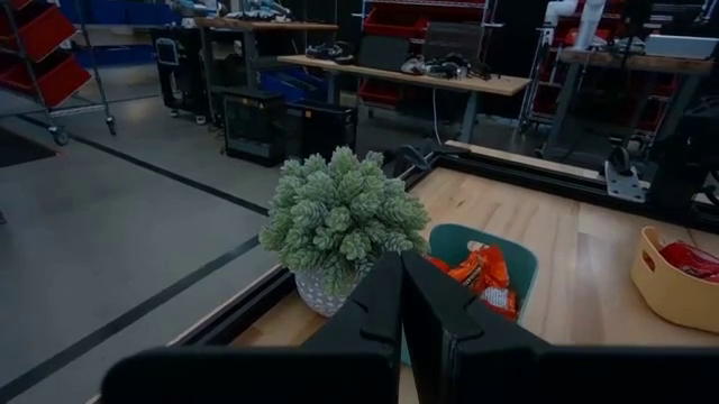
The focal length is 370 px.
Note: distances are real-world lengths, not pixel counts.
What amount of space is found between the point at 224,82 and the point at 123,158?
1.269 metres

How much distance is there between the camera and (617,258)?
45.3 cm

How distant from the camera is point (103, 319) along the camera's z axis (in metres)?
1.384

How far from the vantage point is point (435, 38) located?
117.77 inches

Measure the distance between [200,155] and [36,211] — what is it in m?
1.159

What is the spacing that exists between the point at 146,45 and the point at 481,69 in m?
4.292

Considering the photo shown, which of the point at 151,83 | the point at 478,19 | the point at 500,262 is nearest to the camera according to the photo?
the point at 500,262

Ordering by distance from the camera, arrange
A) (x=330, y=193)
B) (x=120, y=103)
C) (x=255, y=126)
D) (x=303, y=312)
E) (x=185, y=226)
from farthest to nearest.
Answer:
(x=120, y=103)
(x=255, y=126)
(x=185, y=226)
(x=303, y=312)
(x=330, y=193)

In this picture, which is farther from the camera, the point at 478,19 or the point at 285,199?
the point at 478,19

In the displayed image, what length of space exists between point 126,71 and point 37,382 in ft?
15.412

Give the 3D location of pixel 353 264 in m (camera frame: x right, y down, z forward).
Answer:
(-0.007, 0.045, 0.276)

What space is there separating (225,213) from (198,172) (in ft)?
2.356

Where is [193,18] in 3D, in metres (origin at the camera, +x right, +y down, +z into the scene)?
(-1.535, -1.706, 3.291)

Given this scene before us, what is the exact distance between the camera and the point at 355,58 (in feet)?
8.901

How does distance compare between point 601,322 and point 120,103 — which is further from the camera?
point 120,103

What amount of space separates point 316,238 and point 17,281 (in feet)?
6.418

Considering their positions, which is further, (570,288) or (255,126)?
(255,126)

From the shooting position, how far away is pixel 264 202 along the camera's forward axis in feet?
7.637

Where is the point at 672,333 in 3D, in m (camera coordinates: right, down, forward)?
(0.296, 0.123, 0.343)

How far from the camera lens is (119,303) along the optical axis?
146.1cm

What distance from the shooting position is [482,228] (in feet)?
1.651

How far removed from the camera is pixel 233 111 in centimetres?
288.5

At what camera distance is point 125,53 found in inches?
174.44
